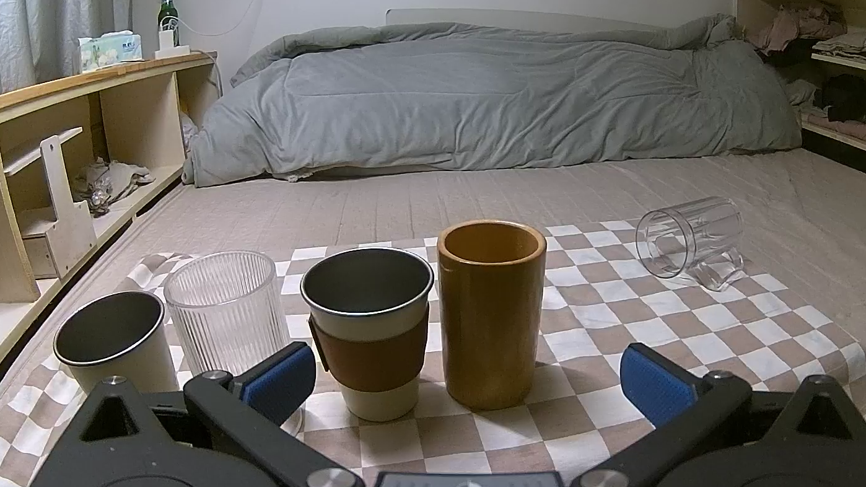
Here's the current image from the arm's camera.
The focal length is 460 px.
### Wedging a spacer between the small metal cup at pixel (116, 335) and the mug at pixel (367, 296), should it be placed just right or left of the mug at pixel (367, 296) in the image?
[A] right
[B] left
[B]

### If the camera had to dodge the checkered cloth at pixel (756, 329), which way should it dodge, left or right?
[A] right
[B] left
[B]

### If a robot sorting these two by position mixed up its rule and ordered them right-to-left instead of left-to-right, which comes first, the mug at pixel (367, 296) or the small metal cup at pixel (116, 335)?
[A] the small metal cup
[B] the mug
[B]

### If a pan meant to centre the checkered cloth at pixel (756, 329) went the wrong way, which edge of the view would the checkered cloth at pixel (756, 329) drift toward, left or right?
[A] right
[B] left
[A]

